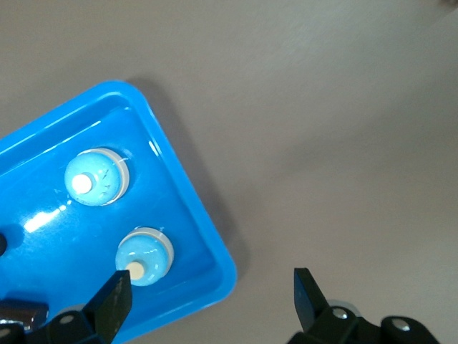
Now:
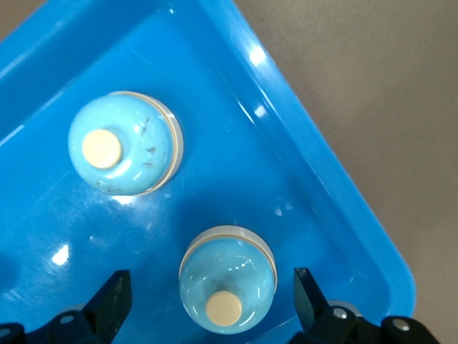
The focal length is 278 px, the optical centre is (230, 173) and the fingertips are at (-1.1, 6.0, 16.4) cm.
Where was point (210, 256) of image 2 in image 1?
[134, 244]
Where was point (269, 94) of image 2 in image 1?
[168, 163]
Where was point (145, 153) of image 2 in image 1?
[104, 187]
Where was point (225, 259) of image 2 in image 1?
[143, 246]
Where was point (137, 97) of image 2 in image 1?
[105, 153]
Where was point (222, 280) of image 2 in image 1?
[137, 257]
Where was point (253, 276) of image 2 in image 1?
[155, 257]
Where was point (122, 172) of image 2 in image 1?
[90, 195]
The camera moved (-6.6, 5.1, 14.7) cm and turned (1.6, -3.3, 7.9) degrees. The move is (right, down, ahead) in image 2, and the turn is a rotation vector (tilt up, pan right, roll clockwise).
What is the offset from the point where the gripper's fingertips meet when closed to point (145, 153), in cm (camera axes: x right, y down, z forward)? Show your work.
Same point in image 1: (104, 187)
Lens distortion: small
Corrected for the turn = (104, 187) rotated by (-1.6, 3.3, -7.9) degrees = (126, 210)
Shift in y = 210 - 153 = 57 px
Pixels from centre = 210 - 173 = 37 px
Depth = (focal length * move down - pixels from centre * move ahead) / shift = (278 * 5.1 - 37 * 14.7) / 57 = (1417.8 - 543.9) / 57 = 873.9 / 57 = 15.3 cm
Right of the camera = (x - centre x) * depth / focal length = (145 - 230) * 15.3 / 278 = -4.7 cm
Down from the camera = (y - centre y) * depth / focal length = (153 - 173) * 15.3 / 278 = -1.1 cm
From the fingertips = (right, down, depth) - fingertips = (-4.7, -1.1, 15.3) - (-1.1, 6.0, 16.4) = (-3.6, -7.1, -1.1) cm
Would the fingertips close on that exact spot? no
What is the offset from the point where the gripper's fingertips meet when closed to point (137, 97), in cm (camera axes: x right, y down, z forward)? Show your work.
Same point in image 1: (105, 153)
Lens distortion: small
Corrected for the turn = (105, 153) rotated by (-1.6, 3.3, -7.9) degrees = (123, 177)
Shift in y = 177 - 97 = 80 px
Pixels from centre = 177 - 173 = 4 px
Depth = (focal length * move down - pixels from centre * move ahead) / shift = (278 * 5.1 - 4 * 14.7) / 80 = (1417.8 - 58.8) / 80 = 1359 / 80 = 17.0 cm
Right of the camera = (x - centre x) * depth / focal length = (137 - 230) * 17.0 / 278 = -5.7 cm
Down from the camera = (y - centre y) * depth / focal length = (97 - 173) * 17.0 / 278 = -4.6 cm
From the fingertips = (right, down, depth) - fingertips = (-5.7, -4.6, 17.0) - (-1.1, 6.0, 16.4) = (-4.6, -10.6, 0.6) cm
Would the fingertips close on that exact spot? no
